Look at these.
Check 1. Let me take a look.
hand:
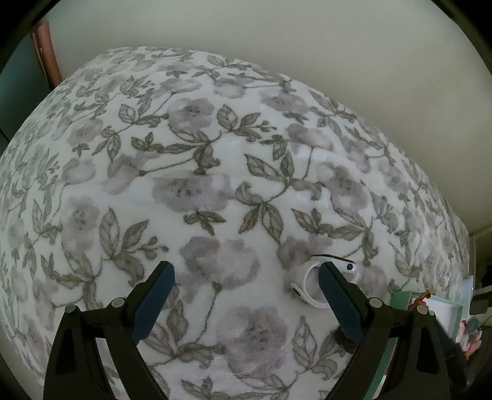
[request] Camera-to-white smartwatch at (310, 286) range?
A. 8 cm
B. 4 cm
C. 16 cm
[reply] C. 16 cm
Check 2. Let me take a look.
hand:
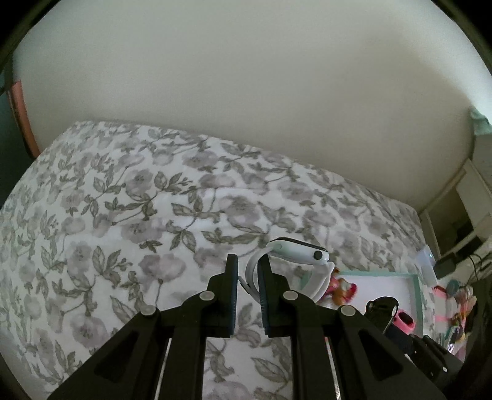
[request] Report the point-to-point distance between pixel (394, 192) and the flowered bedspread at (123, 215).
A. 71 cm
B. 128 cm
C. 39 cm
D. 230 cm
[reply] A. 71 cm
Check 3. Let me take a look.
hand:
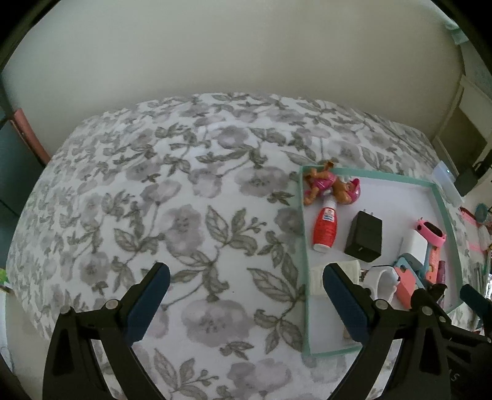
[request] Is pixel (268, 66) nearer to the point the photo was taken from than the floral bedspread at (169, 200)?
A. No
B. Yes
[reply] A. No
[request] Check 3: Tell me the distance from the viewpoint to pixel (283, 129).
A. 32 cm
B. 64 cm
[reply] A. 32 cm
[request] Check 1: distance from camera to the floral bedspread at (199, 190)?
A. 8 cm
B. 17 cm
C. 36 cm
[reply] B. 17 cm
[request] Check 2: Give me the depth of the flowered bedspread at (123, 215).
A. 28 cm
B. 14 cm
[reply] A. 28 cm
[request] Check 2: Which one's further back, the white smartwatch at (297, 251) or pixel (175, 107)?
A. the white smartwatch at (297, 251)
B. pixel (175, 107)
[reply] B. pixel (175, 107)
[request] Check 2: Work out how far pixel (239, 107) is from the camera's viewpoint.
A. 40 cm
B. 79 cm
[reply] A. 40 cm
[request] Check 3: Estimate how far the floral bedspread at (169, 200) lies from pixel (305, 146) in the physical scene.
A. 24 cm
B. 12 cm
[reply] A. 24 cm
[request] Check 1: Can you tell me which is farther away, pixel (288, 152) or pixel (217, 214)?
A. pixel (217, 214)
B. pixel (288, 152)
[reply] B. pixel (288, 152)
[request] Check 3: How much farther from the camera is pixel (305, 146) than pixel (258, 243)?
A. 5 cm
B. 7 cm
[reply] B. 7 cm
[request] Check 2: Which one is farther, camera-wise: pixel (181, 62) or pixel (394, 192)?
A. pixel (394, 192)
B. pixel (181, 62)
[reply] A. pixel (394, 192)
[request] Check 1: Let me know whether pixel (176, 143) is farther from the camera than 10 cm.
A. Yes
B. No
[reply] A. Yes
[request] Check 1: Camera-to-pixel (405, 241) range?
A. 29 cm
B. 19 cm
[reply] B. 19 cm
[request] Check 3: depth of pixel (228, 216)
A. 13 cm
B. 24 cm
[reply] B. 24 cm
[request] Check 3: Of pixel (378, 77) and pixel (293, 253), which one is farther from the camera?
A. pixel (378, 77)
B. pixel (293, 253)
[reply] A. pixel (378, 77)
